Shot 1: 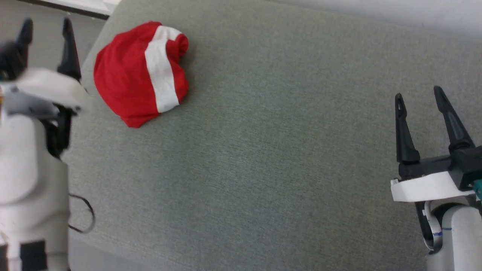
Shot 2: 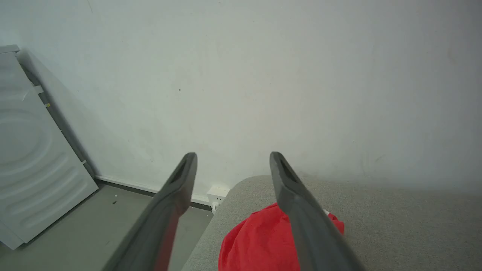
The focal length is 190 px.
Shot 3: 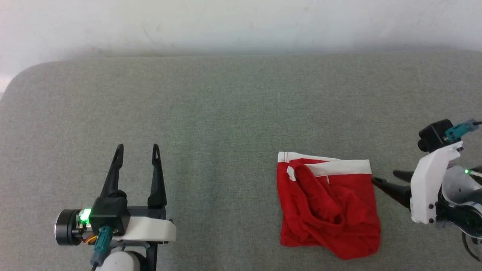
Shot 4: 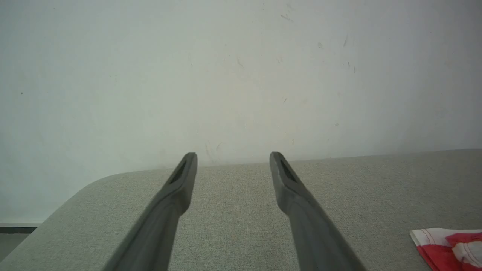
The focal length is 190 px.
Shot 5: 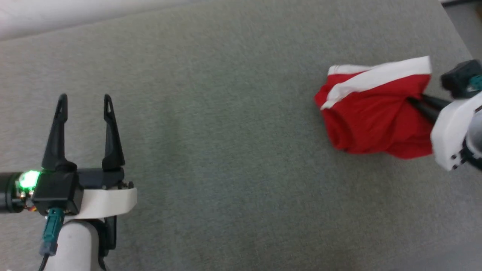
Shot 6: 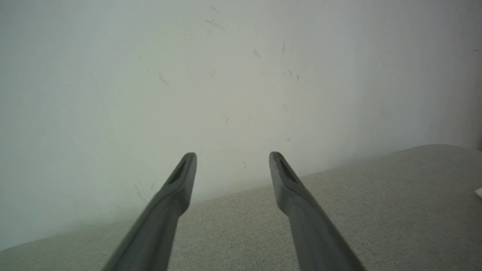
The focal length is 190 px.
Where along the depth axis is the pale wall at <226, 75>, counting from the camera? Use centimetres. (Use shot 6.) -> 38.8 centimeters
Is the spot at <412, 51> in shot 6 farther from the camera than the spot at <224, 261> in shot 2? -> yes
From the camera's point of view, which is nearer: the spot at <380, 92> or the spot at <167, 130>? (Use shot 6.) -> the spot at <167, 130>
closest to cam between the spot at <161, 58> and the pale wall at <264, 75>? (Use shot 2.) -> the pale wall at <264, 75>
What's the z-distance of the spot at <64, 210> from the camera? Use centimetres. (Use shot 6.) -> 39.3 centimeters
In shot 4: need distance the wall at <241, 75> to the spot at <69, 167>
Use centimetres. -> 63.8 centimeters
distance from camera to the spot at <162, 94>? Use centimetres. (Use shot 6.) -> 36.8 centimeters
